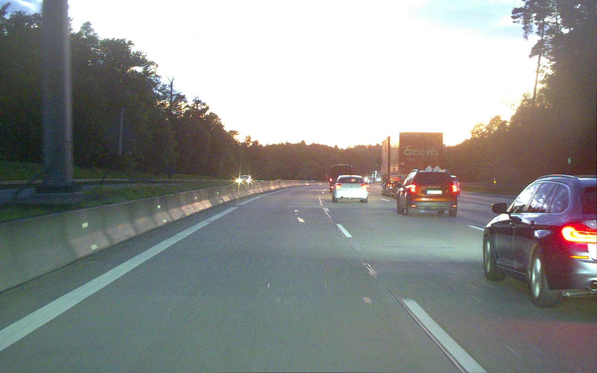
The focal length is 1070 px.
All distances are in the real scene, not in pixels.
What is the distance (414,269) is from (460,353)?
23.6 feet

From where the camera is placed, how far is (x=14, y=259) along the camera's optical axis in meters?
13.7

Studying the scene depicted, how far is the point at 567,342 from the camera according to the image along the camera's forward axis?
914 centimetres

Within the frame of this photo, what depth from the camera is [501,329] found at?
9.82 meters

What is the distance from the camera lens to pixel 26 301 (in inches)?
452

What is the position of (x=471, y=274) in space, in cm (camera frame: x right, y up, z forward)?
(247, -129, 1504)

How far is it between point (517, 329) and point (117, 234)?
40.5 feet

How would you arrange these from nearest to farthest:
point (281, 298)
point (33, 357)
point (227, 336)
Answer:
point (33, 357), point (227, 336), point (281, 298)

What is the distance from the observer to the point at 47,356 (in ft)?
26.8

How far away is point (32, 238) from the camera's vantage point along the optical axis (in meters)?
14.8

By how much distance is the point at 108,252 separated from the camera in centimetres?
1813

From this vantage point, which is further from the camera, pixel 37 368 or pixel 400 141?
pixel 400 141

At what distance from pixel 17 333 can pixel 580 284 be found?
17.6ft

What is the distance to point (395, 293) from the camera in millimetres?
12598

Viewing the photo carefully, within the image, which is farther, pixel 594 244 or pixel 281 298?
pixel 281 298

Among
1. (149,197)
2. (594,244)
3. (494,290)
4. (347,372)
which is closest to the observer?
(347,372)

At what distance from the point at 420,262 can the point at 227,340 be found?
8224 millimetres

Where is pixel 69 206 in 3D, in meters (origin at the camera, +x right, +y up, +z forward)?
(-3.95, -0.42, 18.58)

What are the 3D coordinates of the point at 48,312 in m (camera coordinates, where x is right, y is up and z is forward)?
(-2.47, -1.29, 10.62)

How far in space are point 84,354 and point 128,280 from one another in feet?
18.2

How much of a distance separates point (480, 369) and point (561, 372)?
0.59 metres

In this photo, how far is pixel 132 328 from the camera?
965 centimetres

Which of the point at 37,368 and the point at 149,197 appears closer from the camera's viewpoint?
the point at 37,368
